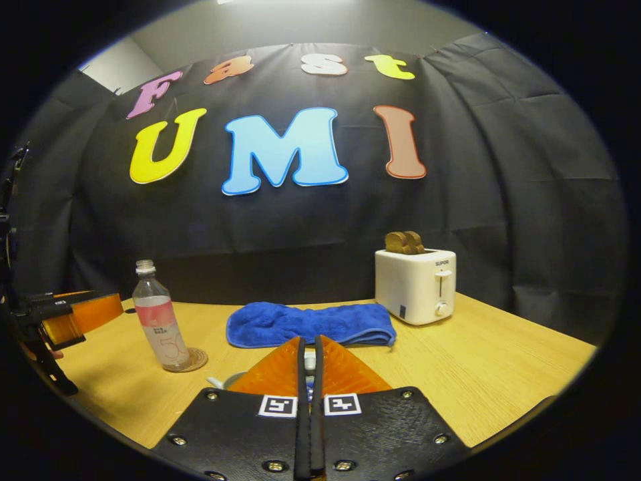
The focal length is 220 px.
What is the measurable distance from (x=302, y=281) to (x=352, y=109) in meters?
0.720

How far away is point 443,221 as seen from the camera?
2.192 feet

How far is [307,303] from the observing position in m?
0.630

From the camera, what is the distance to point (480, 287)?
22.02 inches

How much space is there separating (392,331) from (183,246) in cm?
64.9

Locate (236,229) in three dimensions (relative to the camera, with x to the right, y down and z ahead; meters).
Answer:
(-0.254, -0.039, 0.612)

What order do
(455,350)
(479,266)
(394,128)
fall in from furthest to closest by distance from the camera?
(394,128) > (479,266) > (455,350)

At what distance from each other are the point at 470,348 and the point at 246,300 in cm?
60.8

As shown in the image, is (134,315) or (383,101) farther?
(383,101)

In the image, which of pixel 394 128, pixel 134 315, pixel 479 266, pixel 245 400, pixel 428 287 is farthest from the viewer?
pixel 394 128

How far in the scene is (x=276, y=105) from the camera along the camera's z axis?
640mm

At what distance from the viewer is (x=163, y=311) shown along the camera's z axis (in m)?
0.227

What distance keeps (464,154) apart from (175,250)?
108.6cm

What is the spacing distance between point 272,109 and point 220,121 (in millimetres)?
200

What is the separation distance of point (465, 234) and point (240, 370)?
2.507ft

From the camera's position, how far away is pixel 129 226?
56.6 centimetres

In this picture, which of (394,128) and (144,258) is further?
(394,128)

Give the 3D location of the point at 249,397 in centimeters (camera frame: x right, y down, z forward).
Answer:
(-2.7, 7.0, 5.9)

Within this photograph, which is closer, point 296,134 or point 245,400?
point 245,400

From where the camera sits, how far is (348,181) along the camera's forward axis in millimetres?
641

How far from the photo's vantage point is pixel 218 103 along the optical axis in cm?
62.0

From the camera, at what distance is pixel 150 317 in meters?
0.210

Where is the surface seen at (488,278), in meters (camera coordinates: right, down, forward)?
(0.555, 0.133, 0.536)
